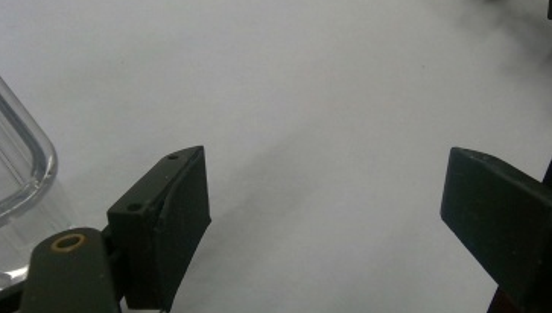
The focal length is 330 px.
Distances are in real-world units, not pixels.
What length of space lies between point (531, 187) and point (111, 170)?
141 mm

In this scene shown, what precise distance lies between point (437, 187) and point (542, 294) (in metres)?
0.125

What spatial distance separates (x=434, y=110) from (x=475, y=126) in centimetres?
3.5

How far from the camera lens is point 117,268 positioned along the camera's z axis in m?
0.067

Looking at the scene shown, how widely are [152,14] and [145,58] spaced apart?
0.031 m

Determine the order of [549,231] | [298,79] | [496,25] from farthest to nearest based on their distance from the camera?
[496,25] > [298,79] > [549,231]

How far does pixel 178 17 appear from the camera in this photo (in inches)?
7.24

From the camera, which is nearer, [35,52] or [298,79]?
[35,52]

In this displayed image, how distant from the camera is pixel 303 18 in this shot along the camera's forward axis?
21.4 cm

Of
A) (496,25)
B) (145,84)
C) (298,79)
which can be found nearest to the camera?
(145,84)

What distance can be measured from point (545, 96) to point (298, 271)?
0.888 feet

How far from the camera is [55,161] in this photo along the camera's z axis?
0.132 metres

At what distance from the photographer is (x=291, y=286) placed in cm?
13.8

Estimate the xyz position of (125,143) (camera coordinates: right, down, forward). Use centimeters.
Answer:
(-6.4, -0.5, 14.4)

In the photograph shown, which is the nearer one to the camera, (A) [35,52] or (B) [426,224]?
(A) [35,52]

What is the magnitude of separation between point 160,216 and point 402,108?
0.177m

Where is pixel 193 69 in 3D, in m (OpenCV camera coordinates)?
(-0.042, -0.045, 0.172)

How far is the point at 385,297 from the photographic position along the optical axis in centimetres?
14.8

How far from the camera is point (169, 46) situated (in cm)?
17.4

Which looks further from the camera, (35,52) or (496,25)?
(496,25)

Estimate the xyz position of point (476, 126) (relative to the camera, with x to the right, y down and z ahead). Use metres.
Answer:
(0.140, -0.021, 0.222)

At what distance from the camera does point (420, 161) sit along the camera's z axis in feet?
0.627

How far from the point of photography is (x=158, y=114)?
0.155m
